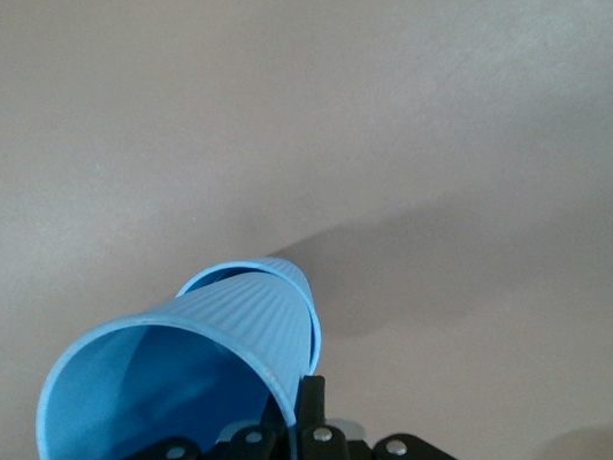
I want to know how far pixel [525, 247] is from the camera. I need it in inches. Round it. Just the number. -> 12
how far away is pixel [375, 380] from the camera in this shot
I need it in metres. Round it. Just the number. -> 0.34
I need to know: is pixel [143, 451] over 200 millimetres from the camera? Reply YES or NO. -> NO
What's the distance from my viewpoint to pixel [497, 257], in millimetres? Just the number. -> 317
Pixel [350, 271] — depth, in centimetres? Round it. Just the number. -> 33
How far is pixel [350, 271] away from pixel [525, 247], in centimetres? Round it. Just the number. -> 13
